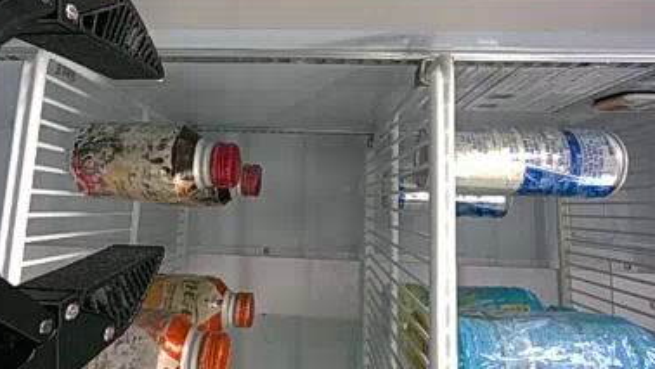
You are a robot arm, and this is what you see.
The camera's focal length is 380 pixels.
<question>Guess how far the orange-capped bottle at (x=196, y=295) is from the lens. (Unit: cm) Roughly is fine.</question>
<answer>40</answer>
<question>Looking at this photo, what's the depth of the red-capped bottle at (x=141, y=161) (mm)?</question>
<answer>292</answer>
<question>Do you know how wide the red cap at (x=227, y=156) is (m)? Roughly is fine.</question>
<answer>0.02</answer>
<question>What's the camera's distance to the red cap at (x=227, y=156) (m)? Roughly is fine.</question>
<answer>0.30</answer>
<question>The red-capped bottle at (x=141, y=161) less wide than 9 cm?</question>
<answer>yes</answer>
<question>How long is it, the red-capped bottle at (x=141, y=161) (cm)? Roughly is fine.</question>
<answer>14</answer>
